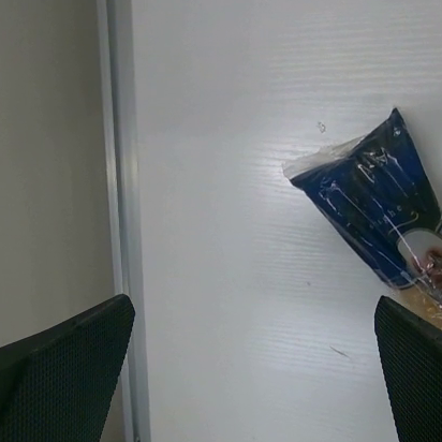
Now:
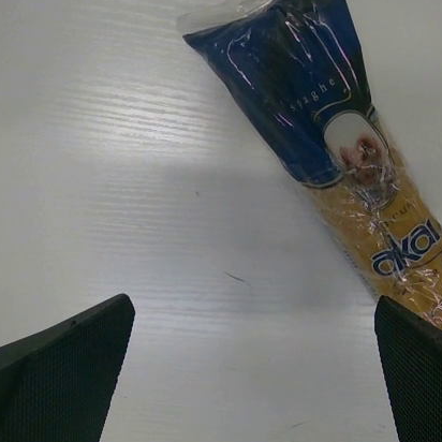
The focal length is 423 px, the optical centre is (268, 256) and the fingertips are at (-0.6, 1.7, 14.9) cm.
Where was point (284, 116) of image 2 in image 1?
[365, 234]
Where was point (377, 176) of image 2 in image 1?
out of view
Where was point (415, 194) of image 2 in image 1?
out of view
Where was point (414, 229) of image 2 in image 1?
out of view
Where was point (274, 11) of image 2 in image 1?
[351, 158]
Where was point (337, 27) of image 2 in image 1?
[405, 164]
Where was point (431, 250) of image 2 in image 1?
out of view
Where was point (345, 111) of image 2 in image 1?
[414, 229]
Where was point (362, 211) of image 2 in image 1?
[437, 310]
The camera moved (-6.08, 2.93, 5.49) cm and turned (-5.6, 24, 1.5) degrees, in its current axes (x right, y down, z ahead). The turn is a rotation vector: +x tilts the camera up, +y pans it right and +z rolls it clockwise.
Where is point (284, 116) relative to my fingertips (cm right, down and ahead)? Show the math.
Same point in image 1: (365, 234)
Lens distortion: small
Corrected for the turn = (365, 234) rotated by (5.6, -24, -1.5) degrees = (184, 192)
Shift in x = 184 - 284 = -100 px
Pixels from centre = 184 - 268 = -84 px
Depth = (focal length × move right - pixels from centre × move ahead) / shift = (423 × (-6.08) - (-84) × 5.49) / (-100) = (-2571.84 - (-461.16)) / (-100) = -2110.68 / (-100) = 21.1 cm
Right of the camera = (x - centre x) × depth / focal length = (284 - 268) × 21.1 / 423 = 0.8 cm
Down from the camera = (y - centre y) × depth / focal length = (116 - 256) × 21.1 / 423 = -7.0 cm
Offset = (right, down, depth) - fingertips = (0.8, -7.0, 21.1) - (-0.6, 1.7, 14.9) = (1.4, -8.7, 6.2) cm
Between the fingers? no
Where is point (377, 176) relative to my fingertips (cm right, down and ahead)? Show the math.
Same point in image 1: out of view, so can't triangulate
Depth ≈ 22.1 cm
Right of the camera = (x - centre x) × depth / focal length = (377 - 268) × 22.1 / 423 = 5.7 cm
Down from the camera = (y - centre y) × depth / focal length = (176 - 256) × 22.1 / 423 = -4.2 cm
Offset = (right, down, depth) - fingertips = (5.7, -4.2, 22.1) - (-0.6, 1.7, 14.9) = (6.3, -5.9, 7.2) cm
Between the fingers? no
